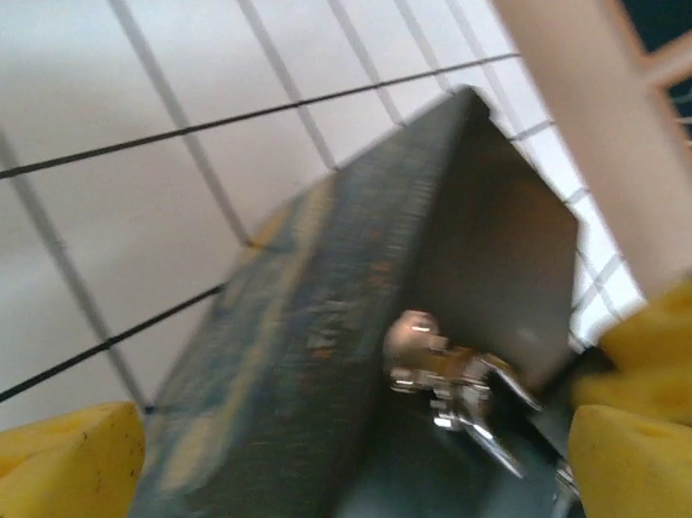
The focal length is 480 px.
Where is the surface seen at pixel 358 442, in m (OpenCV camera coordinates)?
(0.003, 0.043, 0.112)

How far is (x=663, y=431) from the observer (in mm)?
77

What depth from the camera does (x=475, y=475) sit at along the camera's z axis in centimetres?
13.2

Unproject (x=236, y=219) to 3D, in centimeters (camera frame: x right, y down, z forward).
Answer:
(-7.1, -2.6, 31.1)

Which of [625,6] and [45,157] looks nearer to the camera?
[45,157]

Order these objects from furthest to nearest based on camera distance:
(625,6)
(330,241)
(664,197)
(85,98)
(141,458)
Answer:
(664,197)
(625,6)
(85,98)
(330,241)
(141,458)

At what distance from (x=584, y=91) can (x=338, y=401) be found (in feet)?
2.191

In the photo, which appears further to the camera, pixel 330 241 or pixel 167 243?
pixel 167 243

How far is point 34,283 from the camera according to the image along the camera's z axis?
235mm

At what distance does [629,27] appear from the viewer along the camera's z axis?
0.585 meters

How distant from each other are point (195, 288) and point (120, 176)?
7.8 centimetres

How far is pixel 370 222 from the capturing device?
17.0 cm

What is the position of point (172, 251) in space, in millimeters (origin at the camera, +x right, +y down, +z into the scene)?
(-101, -5, 281)

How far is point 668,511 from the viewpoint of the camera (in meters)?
0.066

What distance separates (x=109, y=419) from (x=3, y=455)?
1.6 centimetres

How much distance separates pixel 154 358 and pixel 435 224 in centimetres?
18.4

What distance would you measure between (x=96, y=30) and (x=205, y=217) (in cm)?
13.2

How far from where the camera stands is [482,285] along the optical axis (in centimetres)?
15.2

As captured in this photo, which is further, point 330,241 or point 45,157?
point 45,157

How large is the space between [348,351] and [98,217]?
195 millimetres

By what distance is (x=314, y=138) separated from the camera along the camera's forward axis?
37.0 centimetres

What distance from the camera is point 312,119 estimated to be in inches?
14.74

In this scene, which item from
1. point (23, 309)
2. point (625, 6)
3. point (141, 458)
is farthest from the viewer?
point (625, 6)
